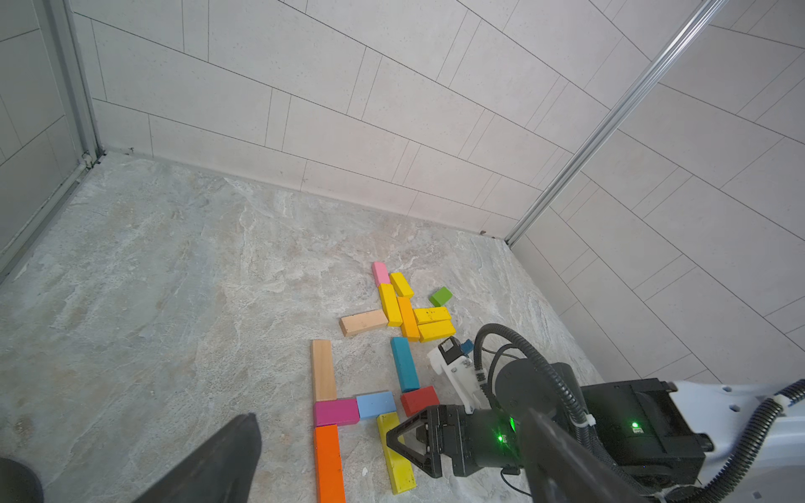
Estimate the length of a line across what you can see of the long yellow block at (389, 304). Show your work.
Real size ≈ 8.7 cm
Edges: (384, 283), (395, 326)
Size in the image = √((395 − 384)² + (326 − 283)²) = 44 px
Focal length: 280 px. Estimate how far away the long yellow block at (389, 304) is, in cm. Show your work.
Depth = focal length × real size ÷ size in the image = 280 × 8.7 ÷ 44 = 55.4 cm
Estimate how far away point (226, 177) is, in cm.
59.6
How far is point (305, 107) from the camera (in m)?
0.582
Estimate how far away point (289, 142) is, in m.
0.620
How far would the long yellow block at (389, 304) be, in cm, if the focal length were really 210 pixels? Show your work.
Depth = focal length × real size ÷ size in the image = 210 × 8.7 ÷ 44 = 41.5 cm
